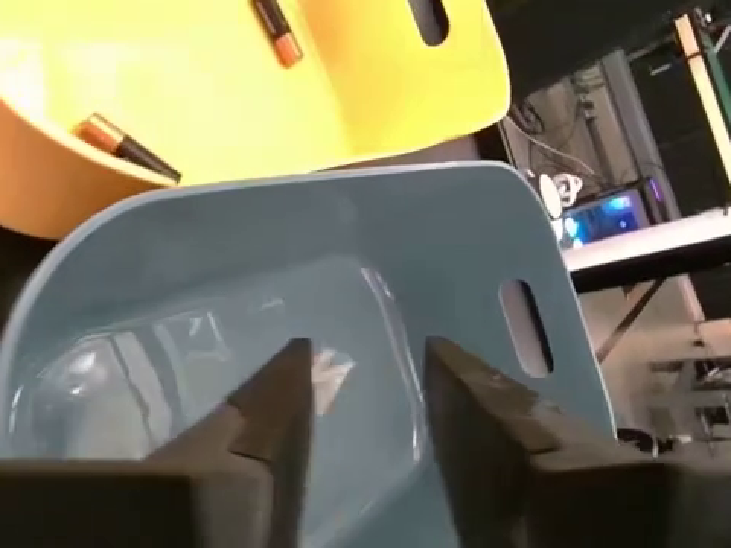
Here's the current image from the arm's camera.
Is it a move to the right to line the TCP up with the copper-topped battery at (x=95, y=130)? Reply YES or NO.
NO
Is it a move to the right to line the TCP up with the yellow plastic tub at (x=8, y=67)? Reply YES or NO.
NO
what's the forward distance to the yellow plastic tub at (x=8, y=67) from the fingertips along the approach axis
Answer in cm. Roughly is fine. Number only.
14
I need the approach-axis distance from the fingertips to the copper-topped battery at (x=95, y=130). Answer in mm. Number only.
143
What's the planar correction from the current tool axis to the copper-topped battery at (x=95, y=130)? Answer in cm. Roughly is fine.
left: 11 and up: 4
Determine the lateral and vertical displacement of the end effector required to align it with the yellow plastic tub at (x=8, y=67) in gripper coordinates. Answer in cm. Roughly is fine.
left: 15 and up: 7
